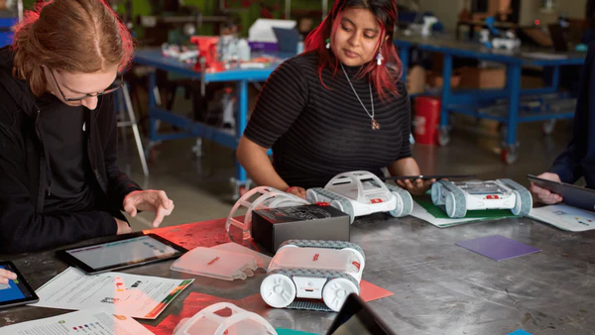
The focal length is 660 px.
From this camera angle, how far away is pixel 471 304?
4.40 feet

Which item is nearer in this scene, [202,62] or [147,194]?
[147,194]

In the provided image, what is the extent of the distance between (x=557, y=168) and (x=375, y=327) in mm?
1592

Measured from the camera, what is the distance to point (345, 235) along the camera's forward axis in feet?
5.27

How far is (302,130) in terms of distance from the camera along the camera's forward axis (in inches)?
90.7

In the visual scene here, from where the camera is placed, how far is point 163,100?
6992 millimetres

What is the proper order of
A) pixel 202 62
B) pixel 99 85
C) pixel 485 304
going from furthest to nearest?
pixel 202 62, pixel 99 85, pixel 485 304

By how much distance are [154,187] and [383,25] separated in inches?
108

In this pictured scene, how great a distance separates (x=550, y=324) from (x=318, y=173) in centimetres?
117

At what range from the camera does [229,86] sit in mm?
5254

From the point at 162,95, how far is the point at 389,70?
16.4ft

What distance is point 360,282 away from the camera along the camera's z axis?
141 cm

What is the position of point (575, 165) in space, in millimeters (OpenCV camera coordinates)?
(960, -9, 2291)

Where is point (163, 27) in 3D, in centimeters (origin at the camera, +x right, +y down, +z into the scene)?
(-163, -170, 803)

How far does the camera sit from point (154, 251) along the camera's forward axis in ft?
5.19

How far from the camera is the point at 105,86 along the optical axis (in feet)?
5.38

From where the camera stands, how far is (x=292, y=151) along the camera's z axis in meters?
2.35

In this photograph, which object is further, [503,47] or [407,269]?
[503,47]

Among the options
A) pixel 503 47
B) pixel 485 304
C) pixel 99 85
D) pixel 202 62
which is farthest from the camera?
pixel 503 47

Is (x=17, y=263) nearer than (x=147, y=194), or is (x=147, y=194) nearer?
(x=17, y=263)

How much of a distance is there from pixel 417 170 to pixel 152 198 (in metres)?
1.05

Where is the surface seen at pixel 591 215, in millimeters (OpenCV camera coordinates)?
(855, 140, 1932)

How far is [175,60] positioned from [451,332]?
383 centimetres
